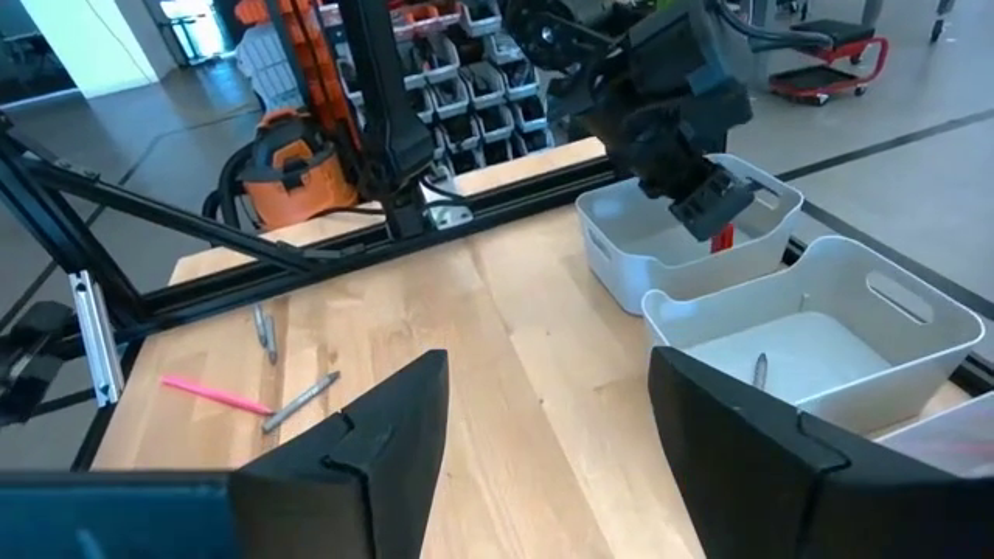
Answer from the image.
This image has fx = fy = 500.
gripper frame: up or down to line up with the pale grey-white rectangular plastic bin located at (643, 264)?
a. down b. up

a

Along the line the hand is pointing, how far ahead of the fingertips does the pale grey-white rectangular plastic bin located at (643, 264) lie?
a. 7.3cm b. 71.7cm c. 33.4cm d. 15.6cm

c

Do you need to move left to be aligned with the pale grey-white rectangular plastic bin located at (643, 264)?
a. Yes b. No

b

